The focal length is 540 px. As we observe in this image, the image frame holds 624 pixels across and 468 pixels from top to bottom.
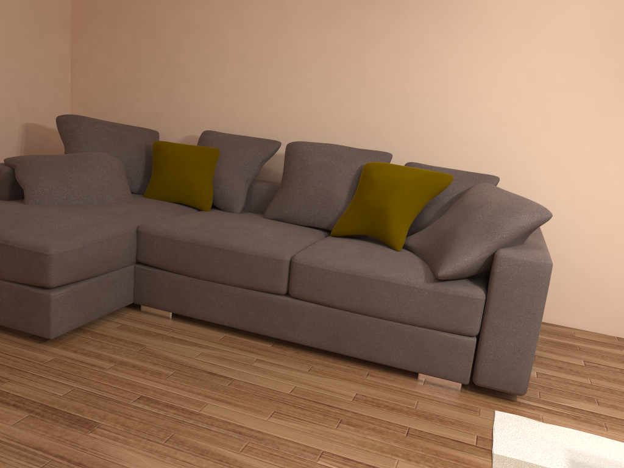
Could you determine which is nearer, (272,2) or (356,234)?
(356,234)

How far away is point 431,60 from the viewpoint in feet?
12.7

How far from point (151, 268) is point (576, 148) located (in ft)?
9.52

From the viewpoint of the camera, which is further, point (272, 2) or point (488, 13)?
point (272, 2)

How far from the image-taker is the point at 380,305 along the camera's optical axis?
2.79 m

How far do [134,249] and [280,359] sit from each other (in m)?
1.12

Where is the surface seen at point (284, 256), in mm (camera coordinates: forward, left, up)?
(2939, 151, -124)

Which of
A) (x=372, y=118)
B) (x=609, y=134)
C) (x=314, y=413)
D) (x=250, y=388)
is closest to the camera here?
(x=314, y=413)

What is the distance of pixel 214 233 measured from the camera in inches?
124

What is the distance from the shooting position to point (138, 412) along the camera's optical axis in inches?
89.7

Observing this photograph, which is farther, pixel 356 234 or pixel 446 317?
pixel 356 234

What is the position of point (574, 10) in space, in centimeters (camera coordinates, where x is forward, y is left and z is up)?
(354, -172, 146)

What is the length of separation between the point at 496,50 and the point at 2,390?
11.6 feet

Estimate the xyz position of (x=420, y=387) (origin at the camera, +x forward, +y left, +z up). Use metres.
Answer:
(2.76, -0.56, -0.78)

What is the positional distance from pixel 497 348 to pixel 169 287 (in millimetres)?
1868

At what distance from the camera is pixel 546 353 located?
132 inches

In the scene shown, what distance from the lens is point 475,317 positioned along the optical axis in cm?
264

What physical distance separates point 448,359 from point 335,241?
99 cm

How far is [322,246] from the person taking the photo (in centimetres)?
313

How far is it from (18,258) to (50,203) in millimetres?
702

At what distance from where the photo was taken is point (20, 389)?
2.36m

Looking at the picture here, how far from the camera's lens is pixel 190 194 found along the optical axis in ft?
12.7

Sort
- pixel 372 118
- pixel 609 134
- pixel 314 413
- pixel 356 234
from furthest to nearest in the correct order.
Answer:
pixel 372 118
pixel 609 134
pixel 356 234
pixel 314 413
